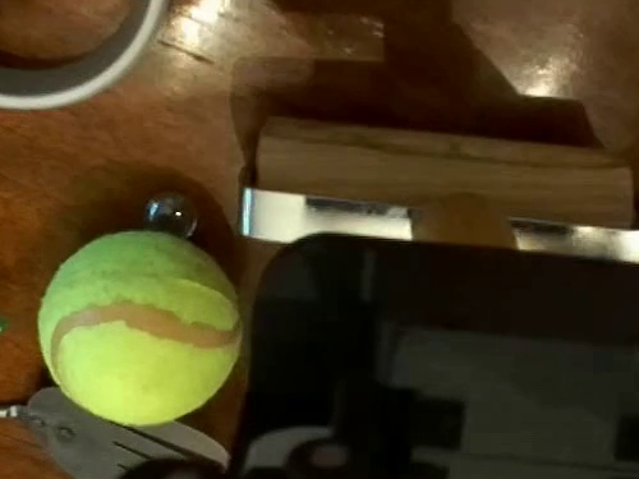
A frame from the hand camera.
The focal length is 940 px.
the point at (150, 252) distance from viewpoint = 29.1cm
sensor-to-point at (354, 44) distance = 30.5cm
the point at (431, 300) camera distance = 15.7cm
the point at (354, 44) distance from the point at (95, 105) = 8.6cm
the point at (95, 105) camera range = 31.1cm
the point at (571, 441) to the point at (111, 443) straight line = 23.3cm
lens-to-point at (571, 441) distance = 14.6cm
